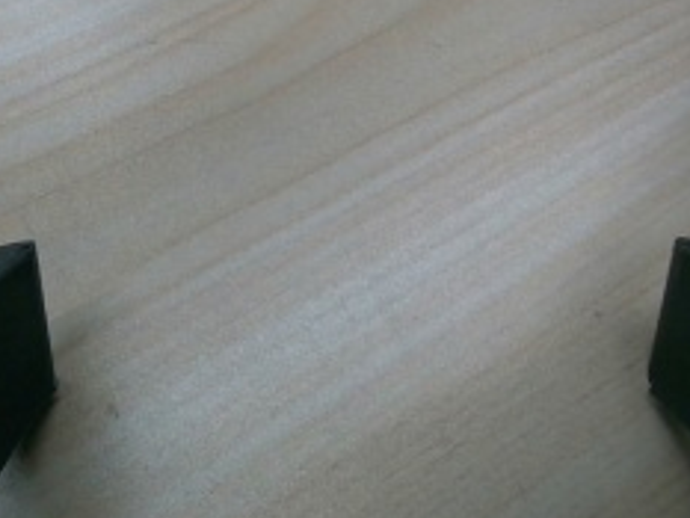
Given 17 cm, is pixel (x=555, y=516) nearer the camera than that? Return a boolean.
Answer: true
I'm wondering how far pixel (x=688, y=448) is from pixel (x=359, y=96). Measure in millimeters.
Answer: roughly 80 mm
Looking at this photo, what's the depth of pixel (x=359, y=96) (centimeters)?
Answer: roughly 12.3 cm
